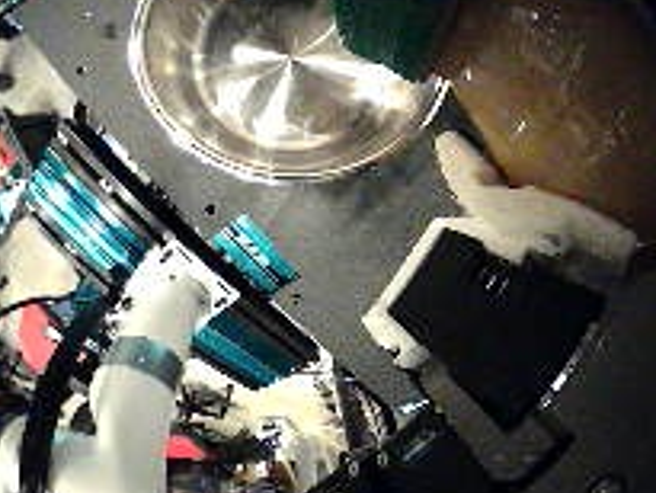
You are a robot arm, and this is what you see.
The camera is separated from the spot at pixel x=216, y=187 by 0.21 meters.
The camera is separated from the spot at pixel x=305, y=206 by 0.23 meters.
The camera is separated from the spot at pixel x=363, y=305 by 0.30 meters.
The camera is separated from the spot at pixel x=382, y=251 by 0.27 meters.
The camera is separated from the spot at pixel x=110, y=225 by 0.26 meters.
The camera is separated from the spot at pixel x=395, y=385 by 0.39 meters.
